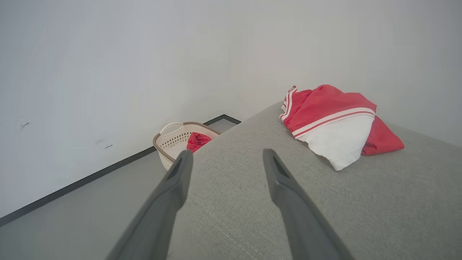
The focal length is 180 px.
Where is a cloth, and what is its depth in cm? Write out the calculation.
Position in the image: (199, 139)
Opposite edges: (186, 147), (204, 134)
Size in pixels = √((204 - 186)² + (147 - 134)²) = 22 px
True size ≈ 10.1 cm
Depth = focal length × true size / size in pixels = 180 × 10.1 / 22 = 82.6 cm
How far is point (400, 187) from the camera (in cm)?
25.7
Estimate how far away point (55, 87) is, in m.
0.554
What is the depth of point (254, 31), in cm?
83.2
